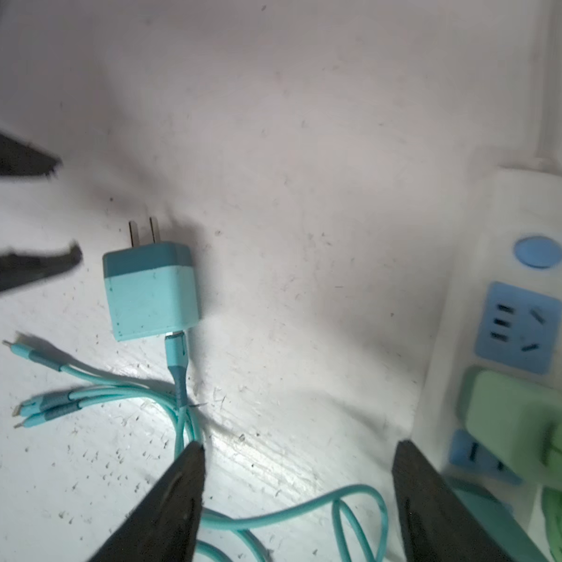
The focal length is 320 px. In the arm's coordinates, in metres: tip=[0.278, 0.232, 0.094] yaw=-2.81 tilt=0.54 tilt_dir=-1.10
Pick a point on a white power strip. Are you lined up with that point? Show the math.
White power strip: pixel (535, 214)
Where the gripper would land: (310, 382)
Offset right in the picture ~ 0.107 m
Offset up in the picture ~ 0.081 m
Picture right, in the arm's axes = (cos(yaw), sin(yaw)) = (cos(-2.81), sin(-2.81)) = (-0.946, -0.326)
Picture up, in the arm's axes = (-sin(yaw), cos(yaw)) = (0.326, -0.946)
Move = offset right * picture right + offset up * picture up = 0.107 * (-0.946, -0.326) + 0.081 * (0.326, -0.946) = (-0.075, -0.112) m
Target = tip + move = (0.278, 0.232) + (-0.075, -0.112) = (0.203, 0.120) m
Length of the move = sqrt((-0.075)**2 + (-0.112)**2) = 0.135 m
Lined up (within 0.02 m)? 0.135 >= 0.02, so no
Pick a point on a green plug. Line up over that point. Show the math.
Green plug: pixel (535, 427)
Where the gripper would land: (310, 382)
Offset right in the picture ~ 0.076 m
Offset up in the picture ~ 0.005 m (measured in the arm's xy plane; from this camera angle, the point appears below the landing spot)
Picture right, in the arm's axes = (cos(yaw), sin(yaw)) = (cos(-2.81), sin(-2.81)) = (-0.946, -0.326)
Picture up, in the arm's axes = (-sin(yaw), cos(yaw)) = (0.326, -0.946)
Move = offset right * picture right + offset up * picture up = 0.076 * (-0.946, -0.326) + 0.005 * (0.326, -0.946) = (-0.070, -0.030) m
Target = tip + move = (0.278, 0.232) + (-0.070, -0.030) = (0.208, 0.202) m
Length of the move = sqrt((-0.070)**2 + (-0.030)**2) = 0.076 m
Lined up before moving (within 0.02 m)? 0.076 >= 0.02, so no
